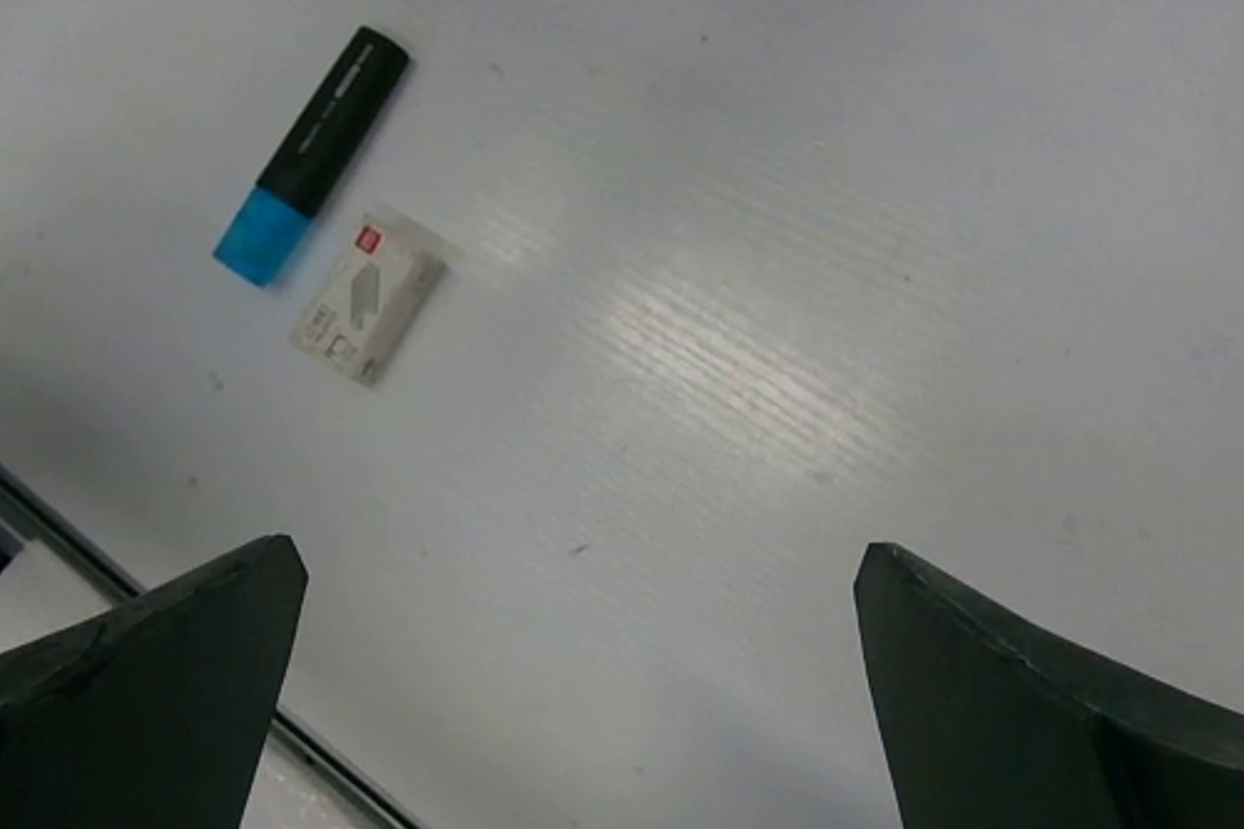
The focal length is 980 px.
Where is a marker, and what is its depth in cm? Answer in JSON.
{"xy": [312, 153], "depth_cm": 36.2}
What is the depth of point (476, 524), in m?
0.338
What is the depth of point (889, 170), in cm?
30.9
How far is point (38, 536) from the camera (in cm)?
39.5
